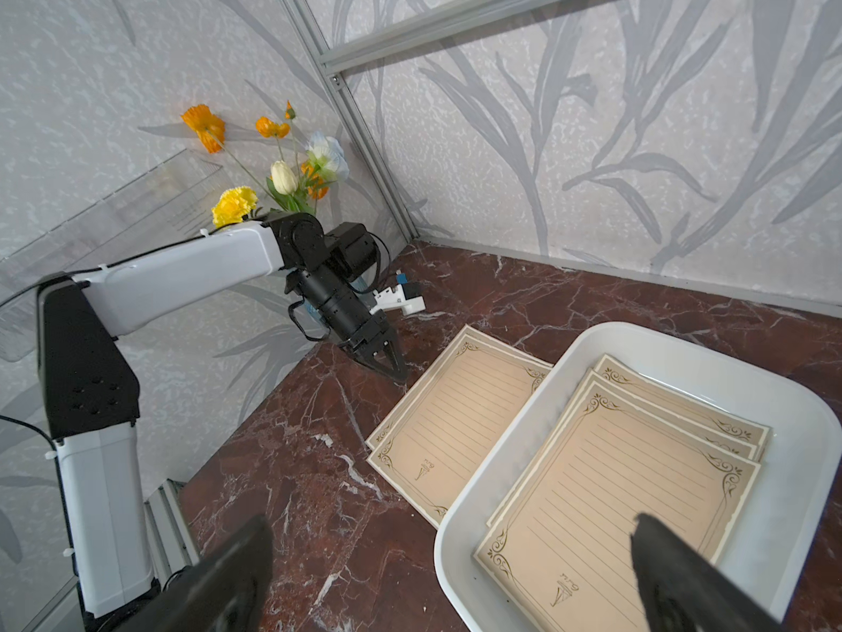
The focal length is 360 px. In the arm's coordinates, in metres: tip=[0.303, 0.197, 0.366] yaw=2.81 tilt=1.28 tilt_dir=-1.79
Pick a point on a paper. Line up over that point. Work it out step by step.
Paper: pixel (427, 456)
Where the gripper would land: below the image
Gap right in the image ≈ -0.175 m
Gap up in the image ≈ 0.216 m
Image right, in the arm's axes = (cos(yaw), sin(yaw)) = (cos(2.81), sin(2.81)) = (-0.946, 0.326)
Image up, in the arm's axes = (-sin(yaw), cos(yaw)) = (-0.326, -0.946)
Move = gap right × image right + gap up × image up = -0.175 × (-0.946, 0.326) + 0.216 × (-0.326, -0.946) = (0.095, -0.261) m
New position = tip + move = (0.303, 0.197) + (0.095, -0.261) = (0.398, -0.064) m
Length of the move = √(0.095² + (-0.261)²) = 0.278 m
Lined up already (within 0.02 m)? 0.278 ≥ 0.02, so no
